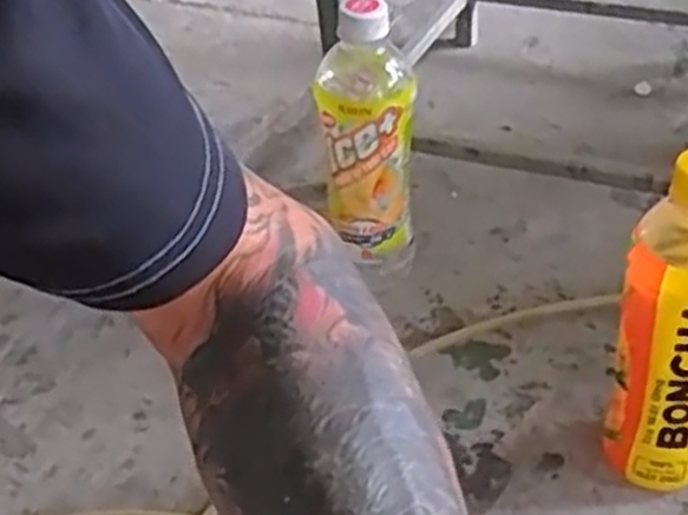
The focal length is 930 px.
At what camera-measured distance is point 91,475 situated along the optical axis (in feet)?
1.894

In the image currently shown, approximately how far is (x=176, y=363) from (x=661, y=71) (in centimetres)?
70.8

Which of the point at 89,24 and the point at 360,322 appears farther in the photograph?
the point at 360,322

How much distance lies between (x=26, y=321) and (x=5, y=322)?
1.5cm

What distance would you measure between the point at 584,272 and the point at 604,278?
0.017 m

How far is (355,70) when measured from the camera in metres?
0.623

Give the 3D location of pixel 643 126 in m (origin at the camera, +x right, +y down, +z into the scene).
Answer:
(0.266, -0.116, 0.816)

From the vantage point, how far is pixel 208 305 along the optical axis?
298 millimetres

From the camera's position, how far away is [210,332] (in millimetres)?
301

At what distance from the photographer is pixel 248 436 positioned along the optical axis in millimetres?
282

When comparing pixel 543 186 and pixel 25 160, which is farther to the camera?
pixel 543 186

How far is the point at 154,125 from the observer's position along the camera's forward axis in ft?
0.895

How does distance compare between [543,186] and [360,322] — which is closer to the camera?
[360,322]

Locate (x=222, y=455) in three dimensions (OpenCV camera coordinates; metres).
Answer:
(-0.038, 0.062, 0.292)

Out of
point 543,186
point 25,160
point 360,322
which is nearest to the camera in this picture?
point 25,160

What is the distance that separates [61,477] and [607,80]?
595mm

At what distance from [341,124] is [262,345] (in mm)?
330

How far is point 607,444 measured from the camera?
52.9 centimetres

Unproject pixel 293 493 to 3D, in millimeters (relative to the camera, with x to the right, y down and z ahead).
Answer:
(-14, 65, 256)

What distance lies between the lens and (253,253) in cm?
29.6

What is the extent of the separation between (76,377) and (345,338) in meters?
0.398

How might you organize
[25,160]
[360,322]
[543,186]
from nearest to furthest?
1. [25,160]
2. [360,322]
3. [543,186]

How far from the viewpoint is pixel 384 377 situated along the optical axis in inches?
11.04
